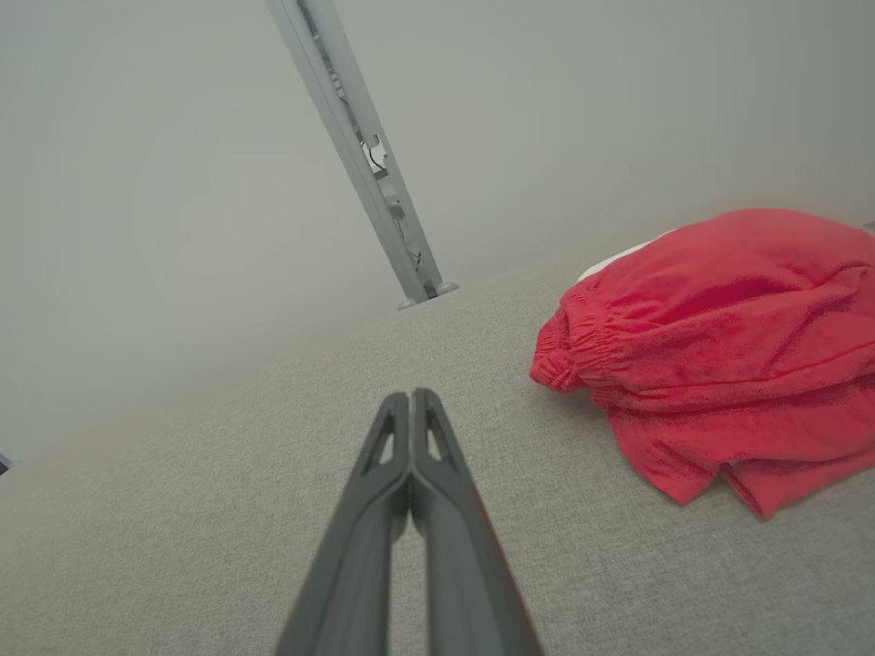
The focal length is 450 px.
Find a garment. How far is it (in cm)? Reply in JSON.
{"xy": [772, 343], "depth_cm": 20.3}
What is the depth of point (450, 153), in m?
0.678
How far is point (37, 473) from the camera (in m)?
0.557
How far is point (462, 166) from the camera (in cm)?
68.9
